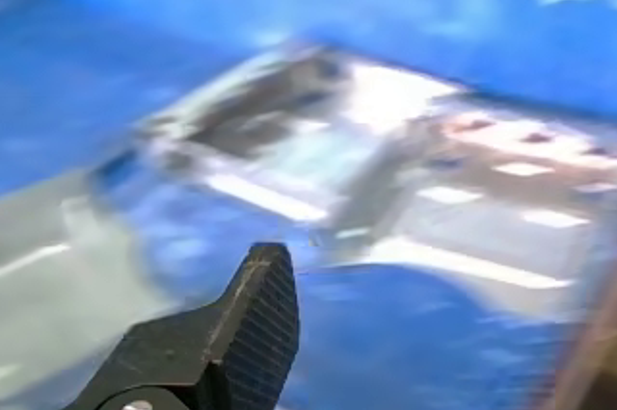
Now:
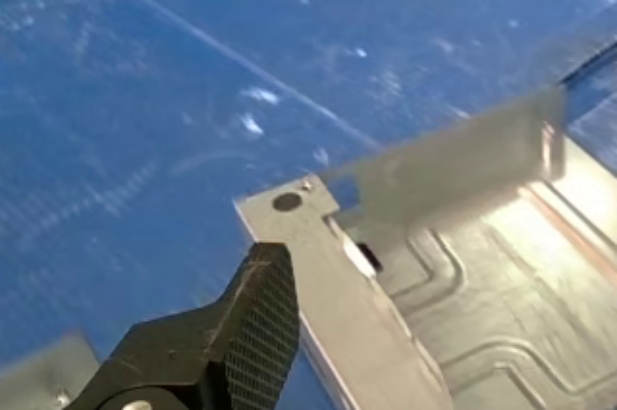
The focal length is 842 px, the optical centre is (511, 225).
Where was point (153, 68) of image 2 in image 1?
out of view
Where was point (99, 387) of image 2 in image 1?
on the gripper
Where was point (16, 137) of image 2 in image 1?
out of view
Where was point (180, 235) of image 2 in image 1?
out of view
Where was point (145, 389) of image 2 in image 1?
on the gripper
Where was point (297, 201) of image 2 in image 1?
out of view
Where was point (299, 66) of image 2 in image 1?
out of view
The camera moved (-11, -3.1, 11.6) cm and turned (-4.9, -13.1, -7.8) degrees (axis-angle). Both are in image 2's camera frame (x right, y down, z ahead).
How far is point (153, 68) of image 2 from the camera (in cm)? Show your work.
Same point in image 1: out of view, so can't triangulate
Estimated depth: about 32.3 cm
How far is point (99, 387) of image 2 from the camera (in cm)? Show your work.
Same point in image 1: it moves with the camera, so can't triangulate
Estimated depth: about 11.1 cm
